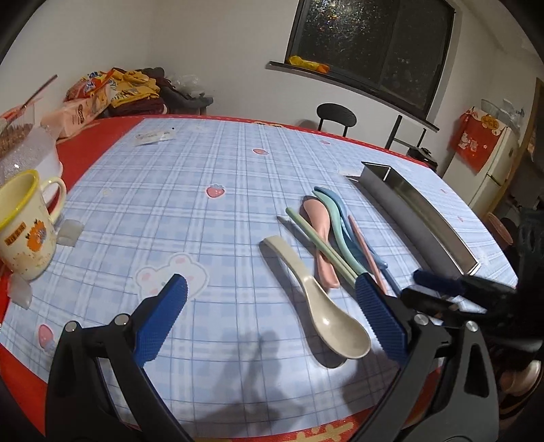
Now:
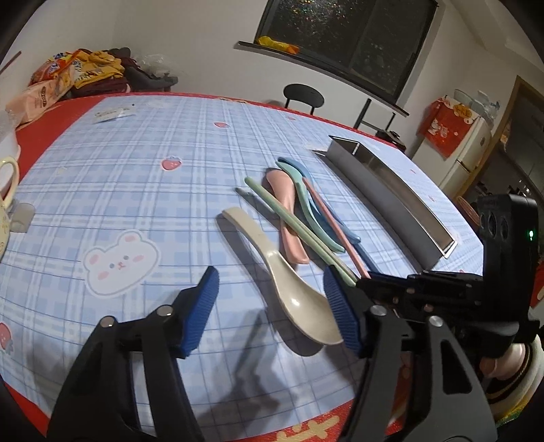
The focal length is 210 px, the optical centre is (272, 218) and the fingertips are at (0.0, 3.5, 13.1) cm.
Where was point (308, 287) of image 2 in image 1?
[338, 308]
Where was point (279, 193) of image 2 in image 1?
[315, 222]
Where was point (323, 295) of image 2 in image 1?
[350, 316]
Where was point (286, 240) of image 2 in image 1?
[320, 266]
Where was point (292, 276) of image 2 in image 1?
[324, 299]
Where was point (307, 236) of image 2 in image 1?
[338, 263]
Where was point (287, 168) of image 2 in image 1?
[323, 197]
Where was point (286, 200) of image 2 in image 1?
[321, 228]
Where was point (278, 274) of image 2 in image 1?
[312, 297]
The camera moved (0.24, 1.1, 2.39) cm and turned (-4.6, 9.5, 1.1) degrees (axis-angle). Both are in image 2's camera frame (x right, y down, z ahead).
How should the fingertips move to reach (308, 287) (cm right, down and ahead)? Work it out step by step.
Same point in image 1: (338, 308)
Lens distortion: too large to triangulate
Estimated depth ≈ 15.1 cm
Right of the camera ≈ 2.8 cm
Down from the camera ≈ 5.2 cm
Offset = (right, down, depth) - fingertips = (2.8, 5.2, 15.1) - (0.0, 3.5, 13.1) = (2.8, 1.7, 2.0) cm
Would the fingertips close on that exact spot? no
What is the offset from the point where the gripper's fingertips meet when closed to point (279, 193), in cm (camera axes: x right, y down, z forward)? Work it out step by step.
Same point in image 1: (315, 222)
Lens distortion: small
Without the rotation = (315, 222) rotated by (4.6, -9.5, -1.1) degrees = (280, 205)
Parallax in y = 205 - 193 = 12 px
Pixels from centre = 205 - 218 = -13 px
Depth = (focal length * move down - pixels from centre * move ahead) / parallax = (210 * 1.1 - (-13) * 2.39) / 12 = (231 - (-31.07)) / 12 = 262.07 / 12 = 21.8 cm
Right of the camera = (x - centre x) * depth / focal length = (279 - 272) * 21.8 / 210 = 0.7 cm
Down from the camera = (y - centre y) * depth / focal length = (193 - 218) * 21.8 / 210 = -2.6 cm
Offset = (right, down, depth) - fingertips = (0.7, -2.6, 21.8) - (0.0, 3.5, 13.1) = (0.7, -6.1, 8.7) cm
Would the fingertips close on that exact spot? no
